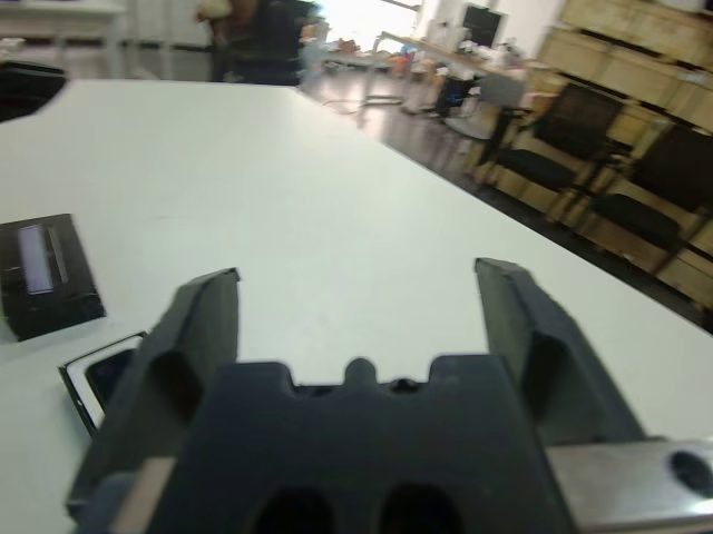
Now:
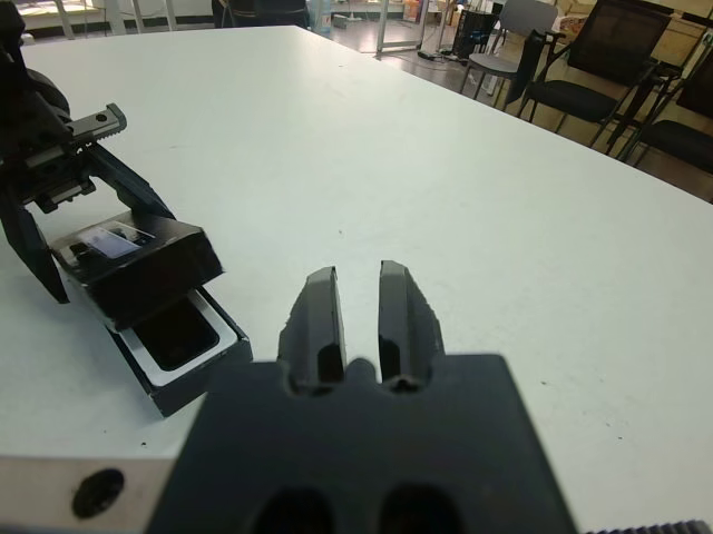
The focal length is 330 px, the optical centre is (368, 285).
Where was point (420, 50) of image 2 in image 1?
[403, 105]
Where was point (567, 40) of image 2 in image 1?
[535, 115]
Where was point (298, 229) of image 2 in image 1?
[285, 312]
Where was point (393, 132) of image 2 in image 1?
[376, 211]
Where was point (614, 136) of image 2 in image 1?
[570, 203]
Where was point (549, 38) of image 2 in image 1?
[517, 113]
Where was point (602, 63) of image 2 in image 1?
[563, 139]
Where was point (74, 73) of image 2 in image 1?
[73, 121]
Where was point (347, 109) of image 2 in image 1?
[335, 183]
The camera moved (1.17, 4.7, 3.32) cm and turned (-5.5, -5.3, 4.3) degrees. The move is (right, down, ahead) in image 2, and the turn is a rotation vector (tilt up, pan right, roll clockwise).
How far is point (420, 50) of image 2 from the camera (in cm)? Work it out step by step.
Match in image 1: (403, 105)
Lens distortion: small
With the camera's turn undone = (403, 105) rotated by (5.5, 5.3, -4.3) degrees = (421, 55)
Shift in y = 55 - 50 = 5 px, too small to triangulate
Depth by eye ≈ 373.7 cm
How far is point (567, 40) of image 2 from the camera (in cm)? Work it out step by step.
Match in image 1: (535, 115)
Lens distortion: small
With the camera's turn undone = (535, 115) rotated by (5.5, 5.3, -4.3) degrees = (571, 47)
Shift in y = 47 - 40 = 7 px, too small to triangulate
Depth by eye ≈ 215.1 cm
